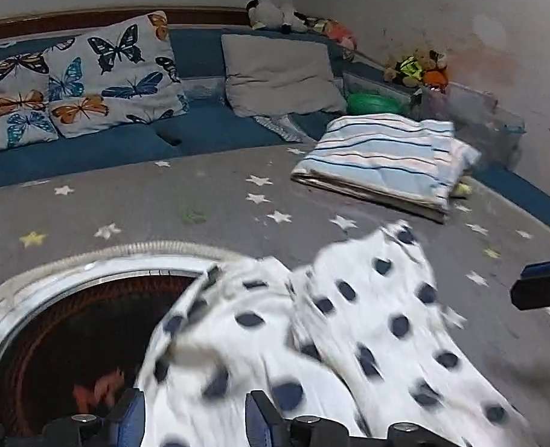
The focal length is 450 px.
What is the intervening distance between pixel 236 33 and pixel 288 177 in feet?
5.395

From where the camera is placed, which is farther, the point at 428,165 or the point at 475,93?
the point at 475,93

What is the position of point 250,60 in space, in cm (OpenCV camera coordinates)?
(-9.2, -75.7, 200.7)

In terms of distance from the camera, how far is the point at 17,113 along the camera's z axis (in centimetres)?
144.7

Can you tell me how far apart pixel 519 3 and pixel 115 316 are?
78.14 inches

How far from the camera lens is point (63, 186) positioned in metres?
0.490

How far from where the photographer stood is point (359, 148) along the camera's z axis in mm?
609

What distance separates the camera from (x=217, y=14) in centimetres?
227.4

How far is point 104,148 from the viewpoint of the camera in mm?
1446

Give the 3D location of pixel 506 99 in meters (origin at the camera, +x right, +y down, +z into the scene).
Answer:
(1.011, -0.560, 1.729)

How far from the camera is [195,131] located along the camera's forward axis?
169.5 cm

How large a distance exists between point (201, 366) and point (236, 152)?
41.8cm

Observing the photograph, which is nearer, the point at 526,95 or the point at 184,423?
the point at 184,423

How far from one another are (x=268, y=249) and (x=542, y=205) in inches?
55.76

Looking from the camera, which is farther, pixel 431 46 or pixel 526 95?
pixel 431 46

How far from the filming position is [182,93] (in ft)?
6.120

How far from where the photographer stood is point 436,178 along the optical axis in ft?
1.796
